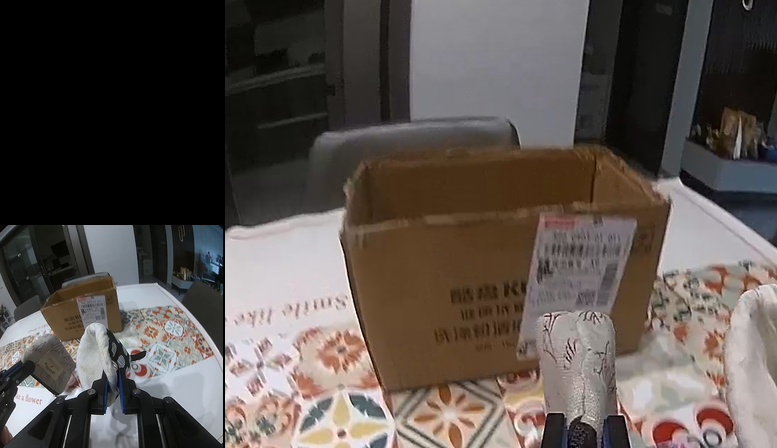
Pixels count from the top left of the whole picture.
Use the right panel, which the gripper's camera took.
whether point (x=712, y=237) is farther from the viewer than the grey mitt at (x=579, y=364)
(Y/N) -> Y.
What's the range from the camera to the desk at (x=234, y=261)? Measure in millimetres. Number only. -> 549
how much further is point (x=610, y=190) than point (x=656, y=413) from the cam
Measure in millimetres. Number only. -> 97
